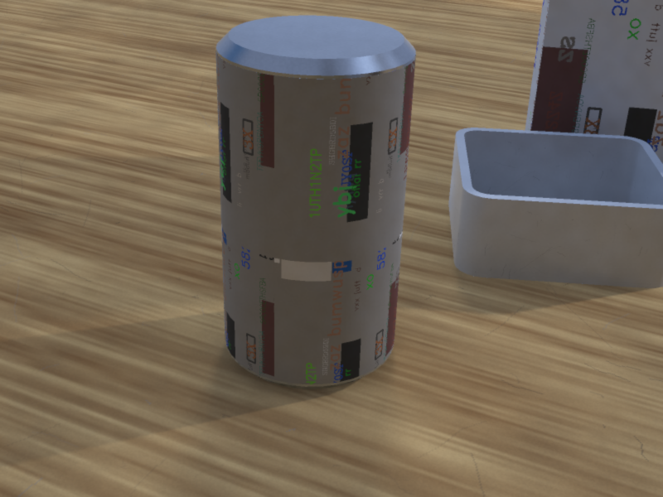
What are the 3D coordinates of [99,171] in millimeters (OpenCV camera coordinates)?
(-131, -44, 492)

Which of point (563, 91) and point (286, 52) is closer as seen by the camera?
point (286, 52)

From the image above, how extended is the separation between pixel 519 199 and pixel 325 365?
4.95 inches

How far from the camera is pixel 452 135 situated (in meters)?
0.562

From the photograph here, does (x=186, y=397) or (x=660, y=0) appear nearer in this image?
(x=186, y=397)

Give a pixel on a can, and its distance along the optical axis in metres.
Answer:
[312,194], 0.277 metres

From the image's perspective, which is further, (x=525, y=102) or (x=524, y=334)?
(x=525, y=102)

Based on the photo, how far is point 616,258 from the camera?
38.6 cm

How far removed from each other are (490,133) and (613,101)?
0.068m

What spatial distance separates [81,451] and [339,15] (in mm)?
655

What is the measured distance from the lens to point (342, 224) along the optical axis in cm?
28.4

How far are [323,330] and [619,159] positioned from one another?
0.231 m

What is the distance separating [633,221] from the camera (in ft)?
1.237

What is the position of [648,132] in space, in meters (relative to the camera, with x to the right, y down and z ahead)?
(0.169, -0.062, 0.463)

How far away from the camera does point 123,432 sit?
293 mm

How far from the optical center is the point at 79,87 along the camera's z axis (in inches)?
24.76

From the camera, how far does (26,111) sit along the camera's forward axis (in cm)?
57.9

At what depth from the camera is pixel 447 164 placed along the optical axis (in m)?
0.517
